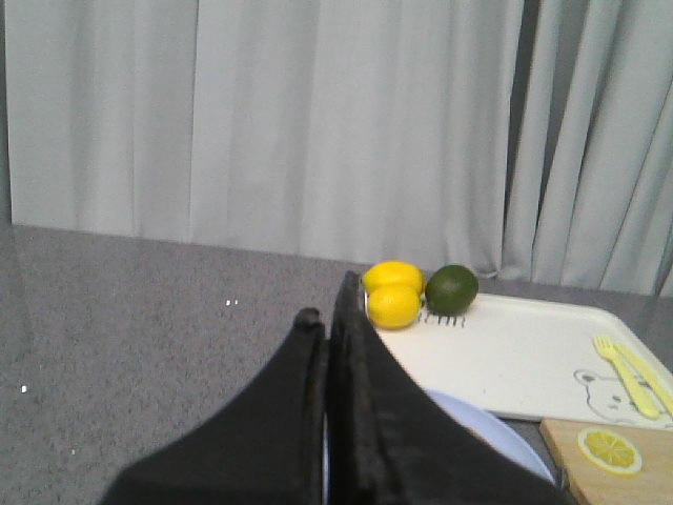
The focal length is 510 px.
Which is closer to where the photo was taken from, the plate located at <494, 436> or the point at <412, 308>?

the plate located at <494, 436>

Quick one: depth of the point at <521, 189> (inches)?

~32.2 in

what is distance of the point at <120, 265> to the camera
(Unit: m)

~0.760 m

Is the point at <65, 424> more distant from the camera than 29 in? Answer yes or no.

no

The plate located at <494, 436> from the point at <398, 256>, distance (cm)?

~41.2 cm

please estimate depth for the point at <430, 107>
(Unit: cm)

~77.7 cm

